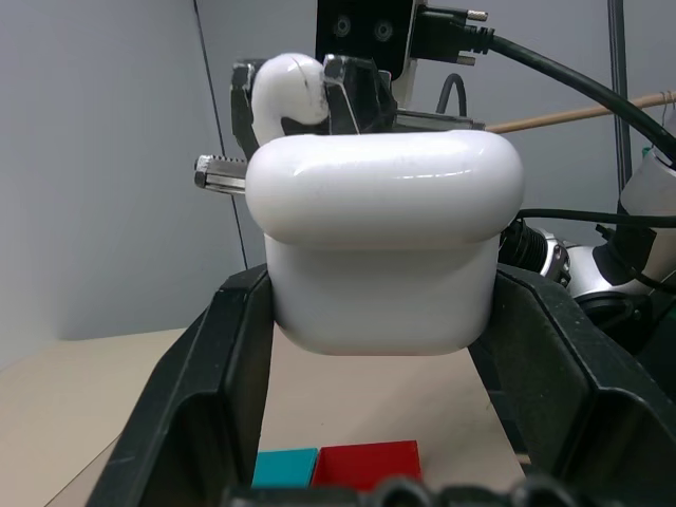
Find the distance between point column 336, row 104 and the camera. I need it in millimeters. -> 95 millimeters.
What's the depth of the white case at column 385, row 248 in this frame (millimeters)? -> 77 millimeters.
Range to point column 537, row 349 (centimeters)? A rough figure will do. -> 7 centimeters.
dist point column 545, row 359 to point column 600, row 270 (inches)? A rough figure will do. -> 11 inches.
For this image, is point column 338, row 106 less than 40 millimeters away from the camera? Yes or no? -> No.
